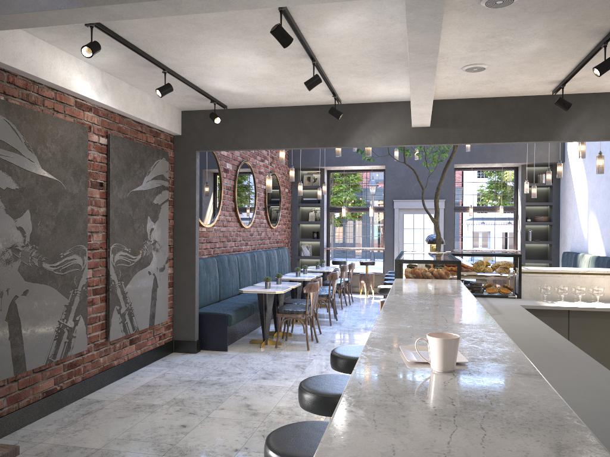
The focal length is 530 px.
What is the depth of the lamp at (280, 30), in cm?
340.8
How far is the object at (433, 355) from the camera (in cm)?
155.4
